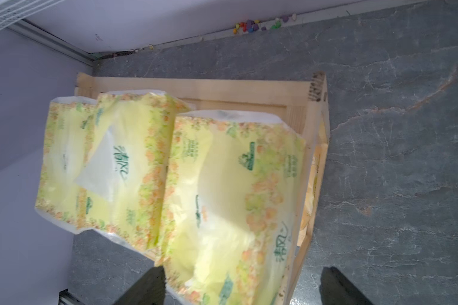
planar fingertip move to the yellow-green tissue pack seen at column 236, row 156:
left by 0.007 meters; up by 0.038 meters
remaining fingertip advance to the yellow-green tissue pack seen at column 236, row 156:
0.051 meters
